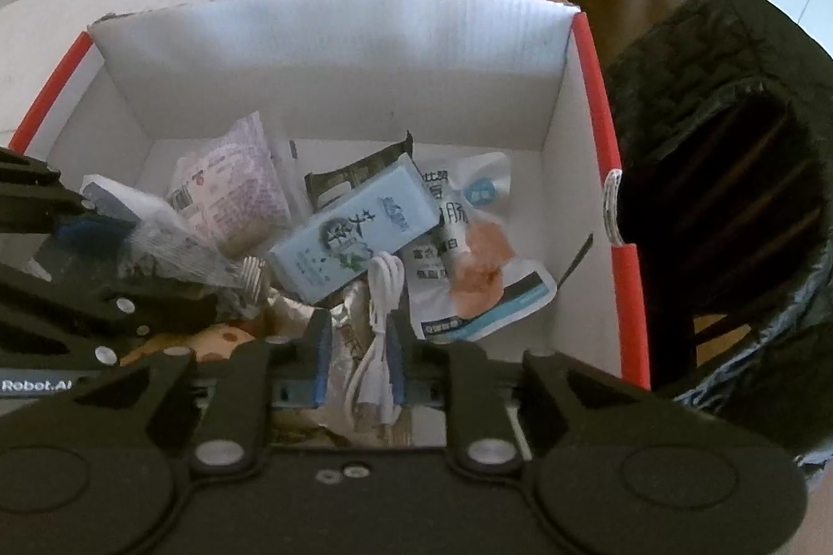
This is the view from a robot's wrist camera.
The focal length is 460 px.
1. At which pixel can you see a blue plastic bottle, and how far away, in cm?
There isn't a blue plastic bottle in this view.
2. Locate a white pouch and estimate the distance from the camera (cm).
(479, 279), 22 cm
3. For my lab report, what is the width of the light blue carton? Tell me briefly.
About 3 cm.
